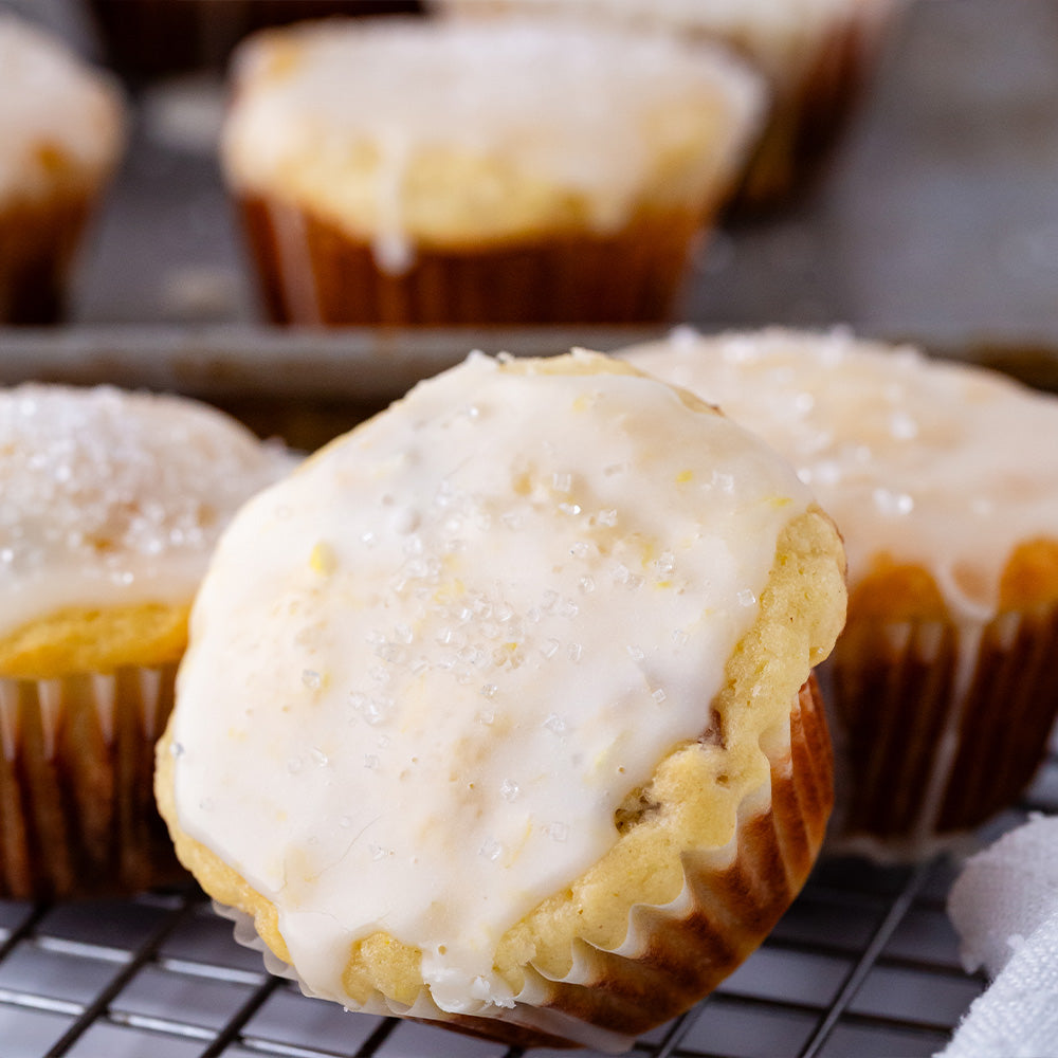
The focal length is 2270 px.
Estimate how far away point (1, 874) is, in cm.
26.7
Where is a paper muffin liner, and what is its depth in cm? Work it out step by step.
Pixel: (668, 930)
Edges: (363, 1010), (828, 812)
Size in pixels = sqrt((828 - 363)**2 + (1010 - 812)**2) = 505 px
Physical size ~ 5.1 cm
Distance = focal length * physical size / size in pixels = 2270 * 5.1 / 505 = 22.9 cm
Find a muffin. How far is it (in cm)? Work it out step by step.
Pixel: (511, 703)
Edges: (289, 967), (744, 433)
Size in pixels = sqrt((744 - 289)**2 + (967 - 433)**2) = 702 px
Physical size ~ 6.8 cm
Distance = focal length * physical size / size in pixels = 2270 * 6.8 / 702 = 22.0 cm
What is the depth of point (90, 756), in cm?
26.0
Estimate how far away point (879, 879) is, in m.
0.28
